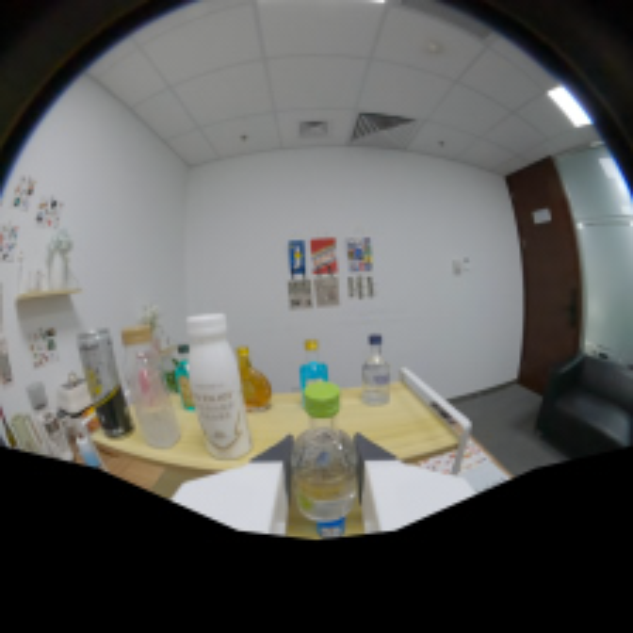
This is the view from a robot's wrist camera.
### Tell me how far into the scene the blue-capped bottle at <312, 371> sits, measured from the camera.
31.4cm

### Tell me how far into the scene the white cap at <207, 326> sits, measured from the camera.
20.4cm

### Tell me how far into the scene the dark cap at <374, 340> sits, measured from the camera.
32.0cm

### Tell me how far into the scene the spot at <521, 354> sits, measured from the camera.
216.1cm

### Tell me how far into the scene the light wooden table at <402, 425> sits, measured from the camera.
26.0cm

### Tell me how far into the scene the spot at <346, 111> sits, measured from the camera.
134.6cm

